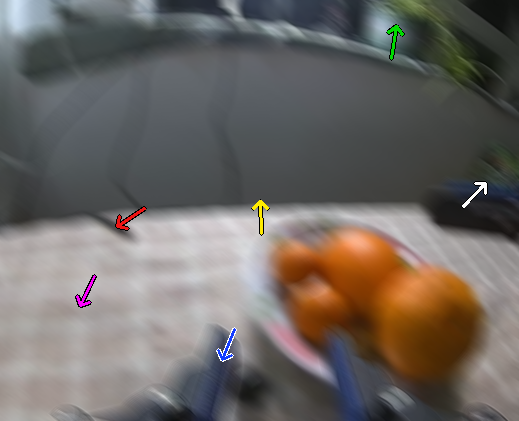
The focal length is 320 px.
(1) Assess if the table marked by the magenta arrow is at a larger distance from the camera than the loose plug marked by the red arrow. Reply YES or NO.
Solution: NO
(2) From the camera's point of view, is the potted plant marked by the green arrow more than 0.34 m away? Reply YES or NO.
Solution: YES
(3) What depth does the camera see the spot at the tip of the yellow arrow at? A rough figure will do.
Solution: Somewhere near 0.68 m.
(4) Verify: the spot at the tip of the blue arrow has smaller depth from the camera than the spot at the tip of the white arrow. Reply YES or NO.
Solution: YES
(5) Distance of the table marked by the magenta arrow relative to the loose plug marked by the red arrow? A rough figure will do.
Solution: Close to 0.10 m.
